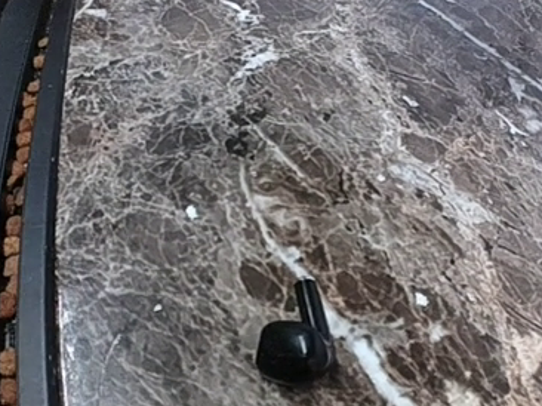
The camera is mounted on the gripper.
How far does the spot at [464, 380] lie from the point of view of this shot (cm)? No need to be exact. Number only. 12
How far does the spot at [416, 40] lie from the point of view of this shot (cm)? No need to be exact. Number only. 24
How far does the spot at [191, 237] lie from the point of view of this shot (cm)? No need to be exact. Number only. 14
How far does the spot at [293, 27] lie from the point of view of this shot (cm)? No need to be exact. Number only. 23
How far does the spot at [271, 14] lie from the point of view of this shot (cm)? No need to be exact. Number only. 24
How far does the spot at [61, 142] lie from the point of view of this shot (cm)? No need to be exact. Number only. 17
